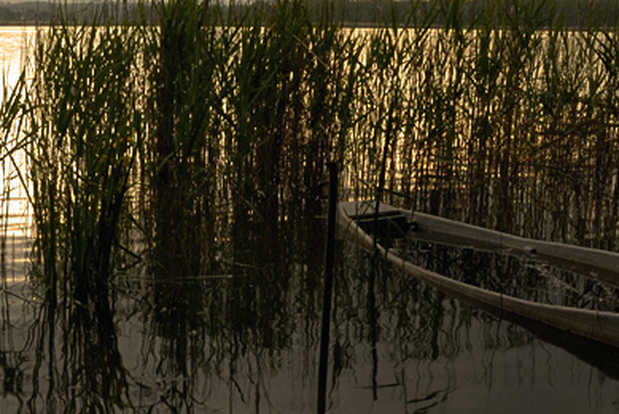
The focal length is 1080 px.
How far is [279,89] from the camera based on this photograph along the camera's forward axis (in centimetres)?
712

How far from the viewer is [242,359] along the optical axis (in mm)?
4313

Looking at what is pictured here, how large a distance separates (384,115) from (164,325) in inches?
127

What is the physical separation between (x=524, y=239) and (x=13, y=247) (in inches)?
113

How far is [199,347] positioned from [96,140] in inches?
48.8

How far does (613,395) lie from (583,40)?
4.39 m

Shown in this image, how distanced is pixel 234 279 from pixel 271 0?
96.2 inches

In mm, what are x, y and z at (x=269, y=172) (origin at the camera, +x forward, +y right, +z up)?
(7299, -271, 230)

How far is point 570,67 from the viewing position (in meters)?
8.03

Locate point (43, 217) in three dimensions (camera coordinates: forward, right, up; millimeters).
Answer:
(5325, -1332, -49)

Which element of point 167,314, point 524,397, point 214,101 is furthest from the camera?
point 214,101

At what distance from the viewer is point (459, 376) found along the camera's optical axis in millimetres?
4249

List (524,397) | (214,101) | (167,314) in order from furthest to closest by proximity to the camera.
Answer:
(214,101), (167,314), (524,397)

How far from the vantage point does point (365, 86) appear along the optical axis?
24.4 ft

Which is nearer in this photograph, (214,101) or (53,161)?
(53,161)

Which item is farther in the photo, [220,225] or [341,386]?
[220,225]

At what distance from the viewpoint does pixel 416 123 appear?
7.55 meters

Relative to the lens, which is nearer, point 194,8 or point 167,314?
point 167,314

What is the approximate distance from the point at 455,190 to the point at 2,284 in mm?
3766

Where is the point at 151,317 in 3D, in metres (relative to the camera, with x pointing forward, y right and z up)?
(4.79, -0.71, -0.50)

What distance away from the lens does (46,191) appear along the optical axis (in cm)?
530

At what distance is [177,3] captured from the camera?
694cm

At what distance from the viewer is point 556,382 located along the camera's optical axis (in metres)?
4.21
